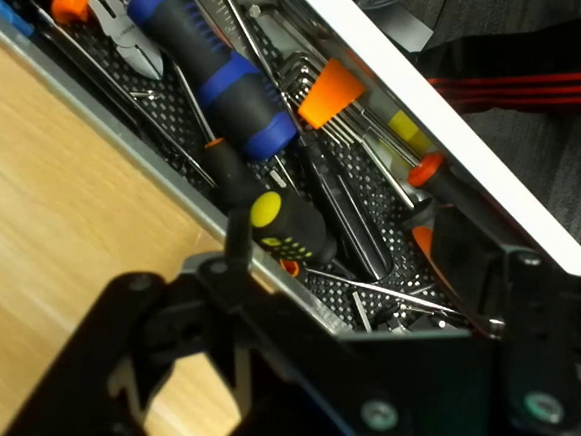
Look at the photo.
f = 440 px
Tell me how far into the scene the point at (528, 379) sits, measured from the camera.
7.4 centimetres or so.
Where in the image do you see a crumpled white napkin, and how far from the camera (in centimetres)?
I can't answer that: there isn't a crumpled white napkin in the photo.
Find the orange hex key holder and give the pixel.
(332, 93)
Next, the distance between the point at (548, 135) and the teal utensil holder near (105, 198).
I don't see any teal utensil holder in this image.
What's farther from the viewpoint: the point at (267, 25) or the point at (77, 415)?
The point at (267, 25) is further.
